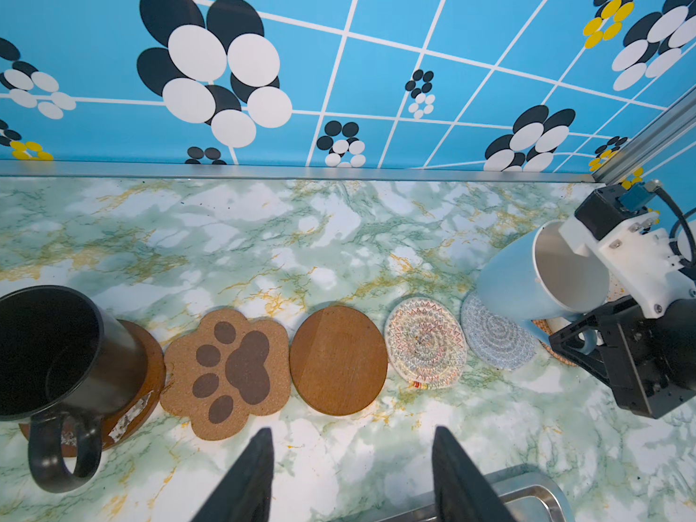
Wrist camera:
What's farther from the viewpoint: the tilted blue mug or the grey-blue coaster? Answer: grey-blue coaster
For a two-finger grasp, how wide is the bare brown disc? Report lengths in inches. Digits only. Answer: 4.4
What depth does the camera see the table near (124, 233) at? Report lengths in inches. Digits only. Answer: 14.2
